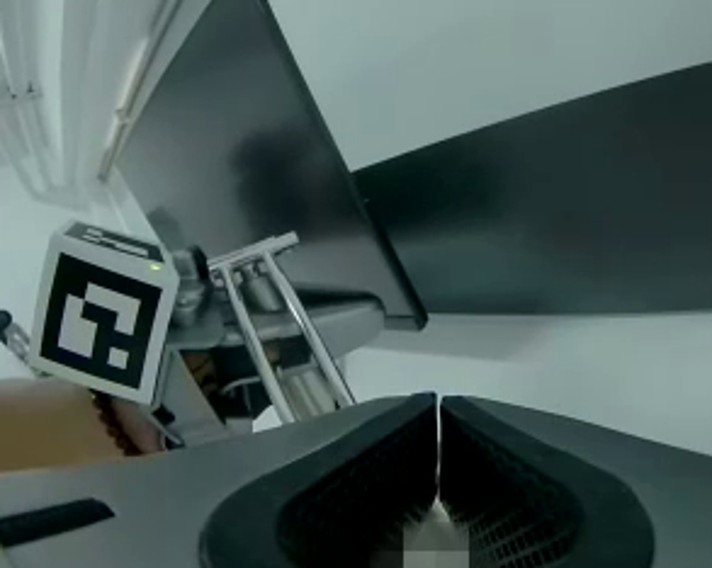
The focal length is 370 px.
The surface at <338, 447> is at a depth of 3.4 in.
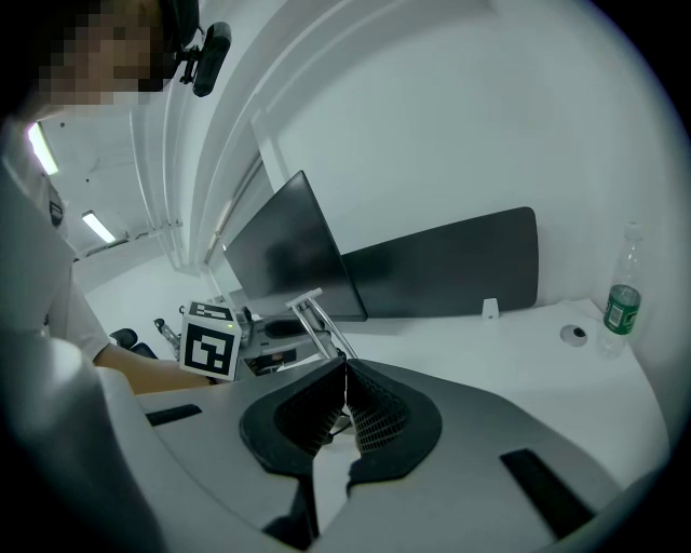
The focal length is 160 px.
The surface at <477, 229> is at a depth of 11.1 in.
